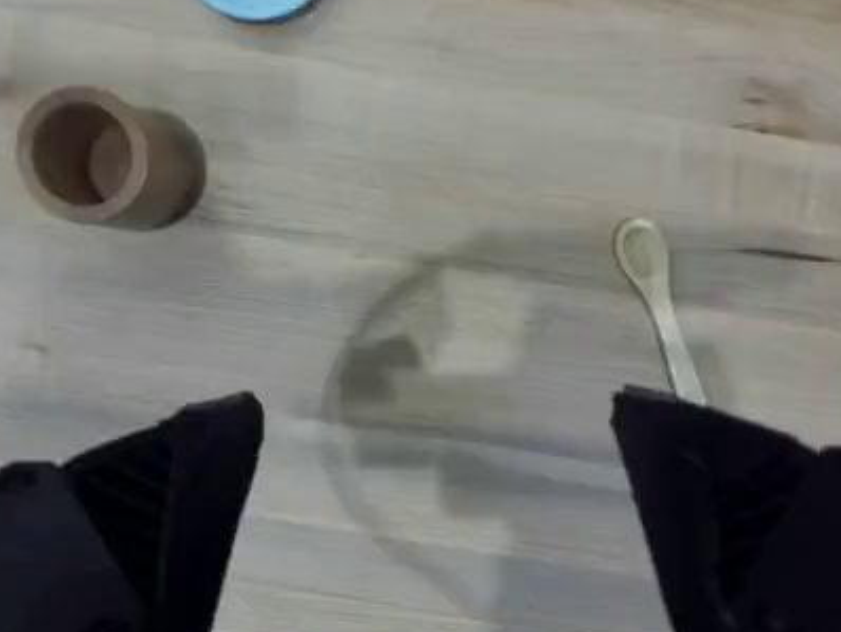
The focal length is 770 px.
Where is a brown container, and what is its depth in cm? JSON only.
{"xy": [110, 153], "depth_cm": 39.3}
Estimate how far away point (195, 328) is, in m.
0.398
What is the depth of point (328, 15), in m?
0.382
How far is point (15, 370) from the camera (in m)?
0.399
